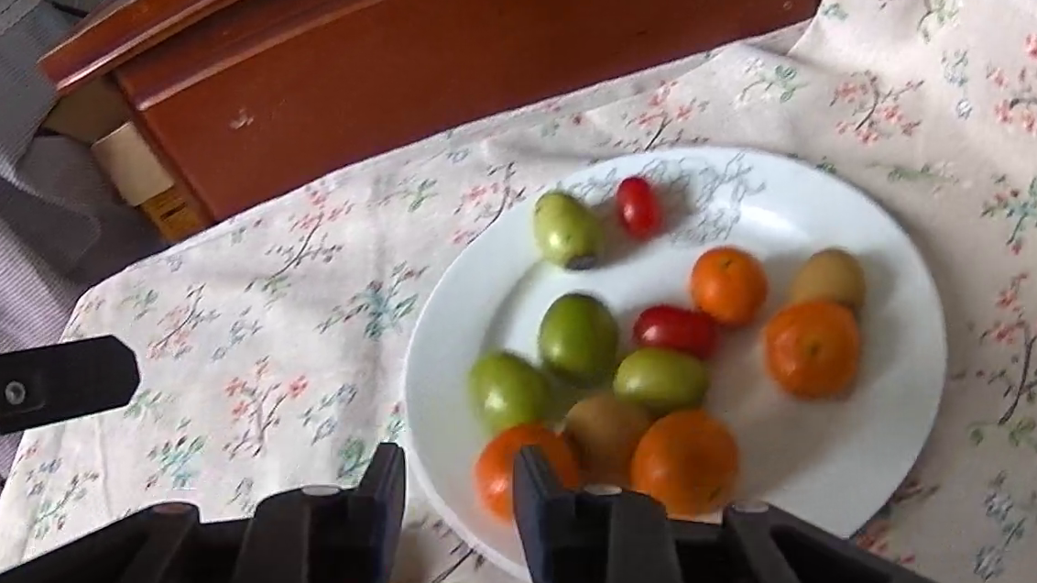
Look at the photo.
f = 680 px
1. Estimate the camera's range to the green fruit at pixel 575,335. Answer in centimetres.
The green fruit at pixel 575,335 sits about 23.2 centimetres away.
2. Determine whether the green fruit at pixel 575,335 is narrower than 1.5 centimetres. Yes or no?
No.
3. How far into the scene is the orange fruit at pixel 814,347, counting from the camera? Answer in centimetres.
Roughly 19.0 centimetres from the viewpoint.
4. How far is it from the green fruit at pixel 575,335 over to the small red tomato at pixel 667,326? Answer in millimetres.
roughly 32 millimetres
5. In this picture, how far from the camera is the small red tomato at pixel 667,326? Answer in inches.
The camera is 8.9 inches from the small red tomato at pixel 667,326.
